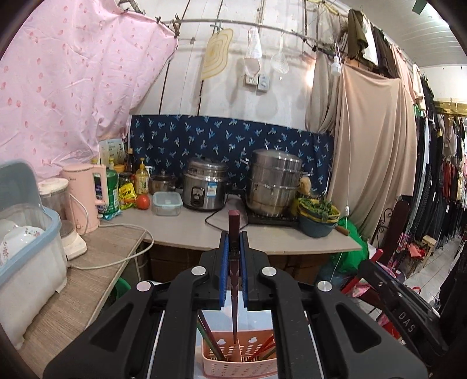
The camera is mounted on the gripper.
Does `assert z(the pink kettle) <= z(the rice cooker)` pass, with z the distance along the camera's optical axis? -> yes
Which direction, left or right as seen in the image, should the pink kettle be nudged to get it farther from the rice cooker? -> left
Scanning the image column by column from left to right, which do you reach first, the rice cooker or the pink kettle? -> the pink kettle
